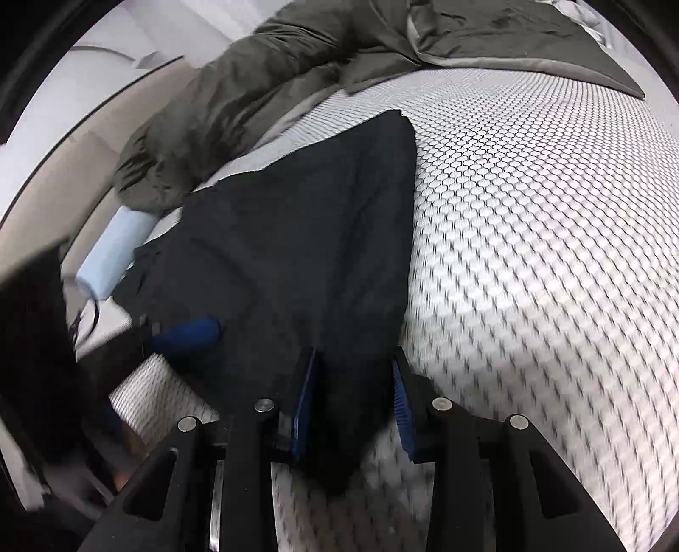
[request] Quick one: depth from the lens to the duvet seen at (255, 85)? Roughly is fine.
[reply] 0.43 metres
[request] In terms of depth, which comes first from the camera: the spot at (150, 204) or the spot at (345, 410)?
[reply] the spot at (345, 410)
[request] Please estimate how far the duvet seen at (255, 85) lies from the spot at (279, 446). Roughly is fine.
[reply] 0.65 metres
